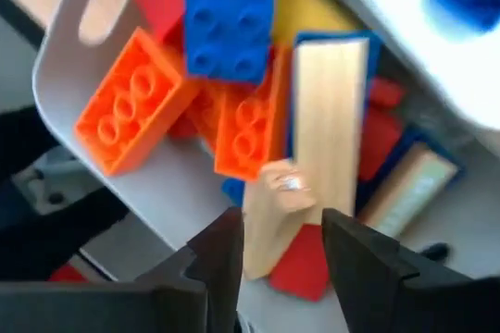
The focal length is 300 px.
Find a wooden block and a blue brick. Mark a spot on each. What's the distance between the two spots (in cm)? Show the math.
Wooden block: pixel (331, 61), depth ≈ 11.2 cm
Blue brick: pixel (228, 24), depth ≈ 10.8 cm
Difference in the image plane ≈ 4.0 cm
Depth difference = 11.2 − 10.8 = 0.4 cm
Straight-line distance = √(difference in the image plane² + depth difference²) = √(4.0² + 0.4²) = 4.0 cm
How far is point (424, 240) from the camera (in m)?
0.15
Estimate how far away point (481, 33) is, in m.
0.13
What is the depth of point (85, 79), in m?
0.15
